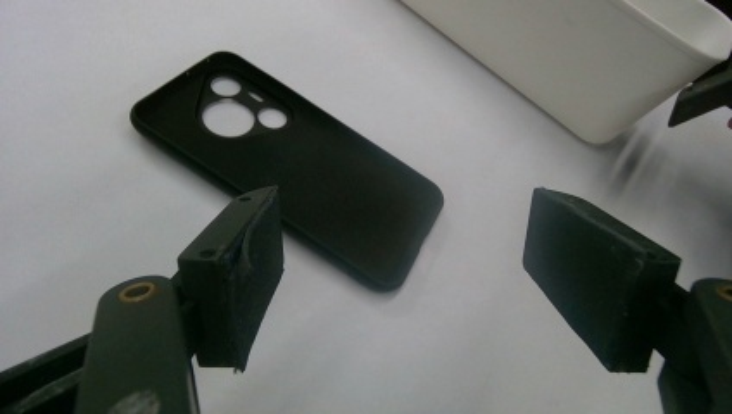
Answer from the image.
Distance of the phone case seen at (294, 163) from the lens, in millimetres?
roughly 208mm
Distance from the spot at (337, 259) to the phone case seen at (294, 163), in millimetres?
roughly 61mm
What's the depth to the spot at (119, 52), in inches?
roughly 8.6in
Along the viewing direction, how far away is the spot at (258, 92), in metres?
roughly 0.231m
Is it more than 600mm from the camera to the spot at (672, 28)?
nope
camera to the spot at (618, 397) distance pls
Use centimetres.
roughly 19.2cm
